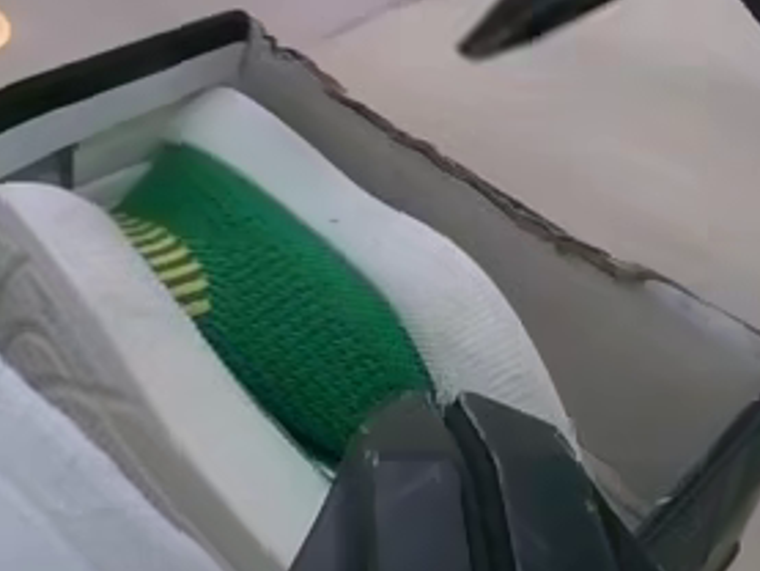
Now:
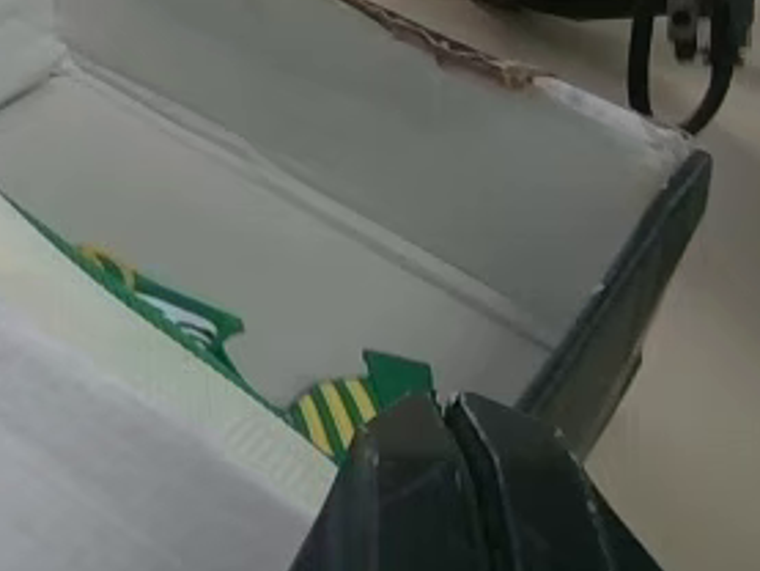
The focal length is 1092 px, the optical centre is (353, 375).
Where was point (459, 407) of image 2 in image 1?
on the gripper
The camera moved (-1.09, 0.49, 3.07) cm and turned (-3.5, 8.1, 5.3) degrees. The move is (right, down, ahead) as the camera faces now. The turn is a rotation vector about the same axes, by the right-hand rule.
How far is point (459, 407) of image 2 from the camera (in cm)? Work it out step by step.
Same point in image 1: it moves with the camera, so can't triangulate
Estimated depth ≈ 8.3 cm
